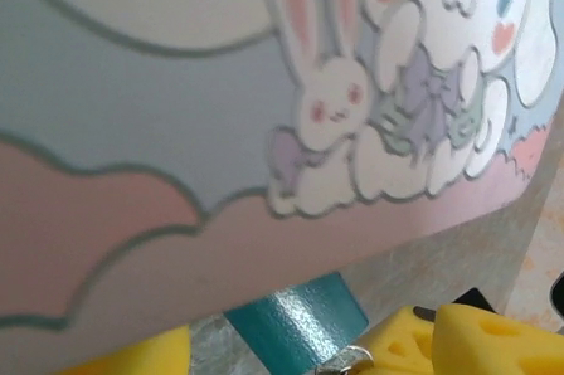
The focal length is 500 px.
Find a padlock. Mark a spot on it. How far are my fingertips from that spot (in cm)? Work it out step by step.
Where the fingertips would meet: at (309, 327), depth ≈ 9.4 cm
Padlock: at (295, 320), depth ≈ 9.7 cm
Ahead = object depth - fingertip depth = 9.7 - 9.4 = 0.3 cm
Right of the fingertips ≈ -0.3 cm
Down from the fingertips ≈ 0.0 cm
Total distance = √(ahead² + right² + down²) = √(0.3² + (-0.3)² + 0.0²) = 0.4 cm
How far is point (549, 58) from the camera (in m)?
0.114
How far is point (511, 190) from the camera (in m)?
0.123
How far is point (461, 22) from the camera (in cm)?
7.8
